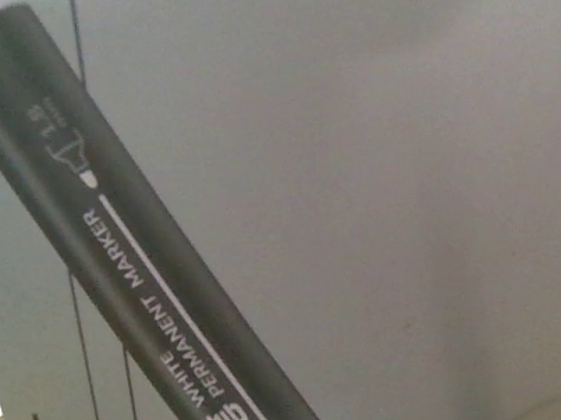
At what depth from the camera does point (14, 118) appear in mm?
50

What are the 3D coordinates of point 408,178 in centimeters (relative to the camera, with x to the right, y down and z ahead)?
(1.2, -0.3, 5.0)

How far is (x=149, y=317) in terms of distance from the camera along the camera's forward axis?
0.06 meters

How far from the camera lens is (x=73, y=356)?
60mm

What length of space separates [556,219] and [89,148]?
45 millimetres

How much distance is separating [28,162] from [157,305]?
18 mm

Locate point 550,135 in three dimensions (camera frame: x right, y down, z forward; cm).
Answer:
(2.5, -0.7, 4.9)

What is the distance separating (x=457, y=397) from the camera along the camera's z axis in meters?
0.06

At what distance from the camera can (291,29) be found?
0.152ft

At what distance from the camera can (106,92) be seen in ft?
0.16

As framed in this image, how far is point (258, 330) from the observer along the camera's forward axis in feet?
0.19

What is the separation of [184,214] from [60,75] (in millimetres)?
16

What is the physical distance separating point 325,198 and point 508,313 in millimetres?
23

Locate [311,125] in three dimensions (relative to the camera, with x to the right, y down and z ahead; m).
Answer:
(0.003, -0.008, 0.049)

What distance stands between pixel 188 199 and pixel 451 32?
0.03m

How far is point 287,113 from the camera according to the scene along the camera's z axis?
49 millimetres

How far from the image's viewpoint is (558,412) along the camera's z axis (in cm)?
6.0
